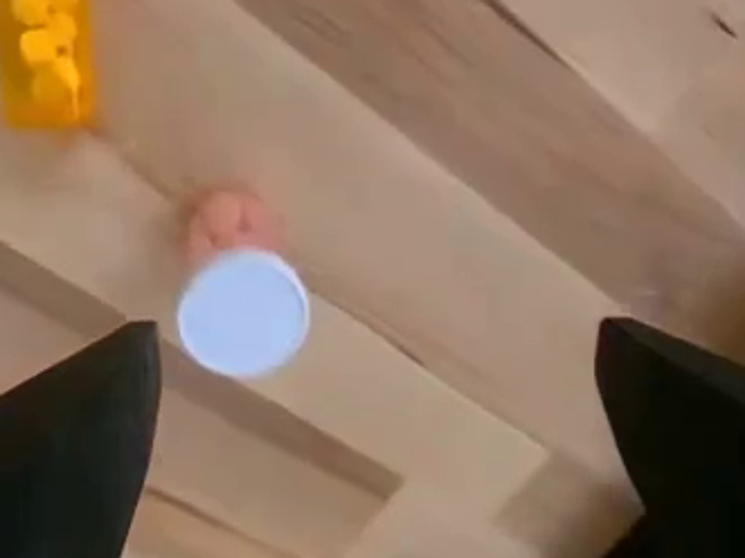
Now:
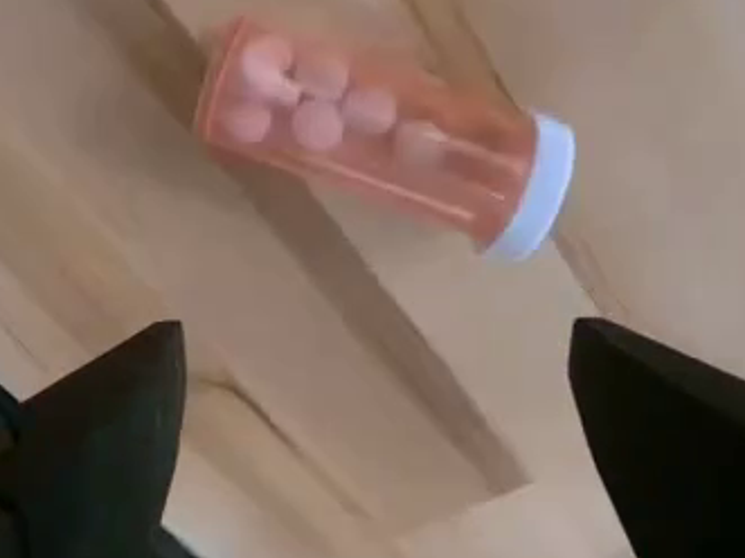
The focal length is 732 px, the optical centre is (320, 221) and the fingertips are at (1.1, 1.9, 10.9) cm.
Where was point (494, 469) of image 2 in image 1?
[373, 482]
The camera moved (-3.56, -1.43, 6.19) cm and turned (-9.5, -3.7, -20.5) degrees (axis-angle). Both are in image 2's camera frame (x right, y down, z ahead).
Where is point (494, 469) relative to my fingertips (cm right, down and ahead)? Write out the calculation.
In image 1: (373, 482)
Lens distortion: small
With the camera's turn undone = (373, 482) rotated by (9.5, 3.7, 20.5) degrees = (346, 365)
Shift in x = 346 - 494 = -148 px
Pixels from centre = 346 - 320 = 26 px
Depth = (focal length * move right - pixels from centre * move ahead) / shift = (732 * (-3.56) - 26 * 6.19) / (-148) = (-2605.92 - 160.94) / (-148) = -2766.86 / (-148) = 18.7 cm
Right of the camera = (x - centre x) * depth / focal length = (494 - 320) * 18.7 / 732 = 4.4 cm
Down from the camera = (y - centre y) * depth / focal length = (469 - 221) * 18.7 / 732 = 6.3 cm
Offset = (right, down, depth) - fingertips = (4.4, 6.3, 18.7) - (1.1, 1.9, 10.9) = (3.3, 4.4, 7.8) cm
Would the fingertips close on that exact spot? no
